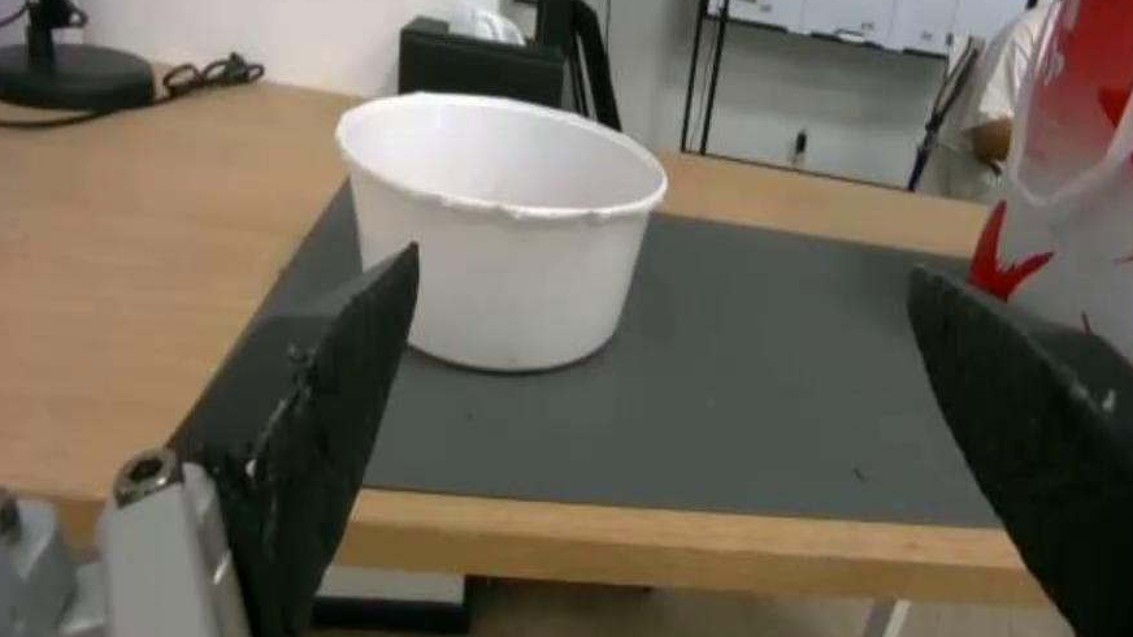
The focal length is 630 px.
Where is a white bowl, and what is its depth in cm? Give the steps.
Pixel: (554, 255)
Edges: (355, 208), (636, 260)
Size in pixels = sqrt((636 - 355)^2 + (260 - 208)^2) = 286 px
Physical size: about 17.9 cm
Distance from the camera = focal length * physical size / size in pixels = 630 * 17.9 / 286 = 39.4 cm
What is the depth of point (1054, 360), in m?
0.086
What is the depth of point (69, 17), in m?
0.663
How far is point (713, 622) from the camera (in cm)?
132.5
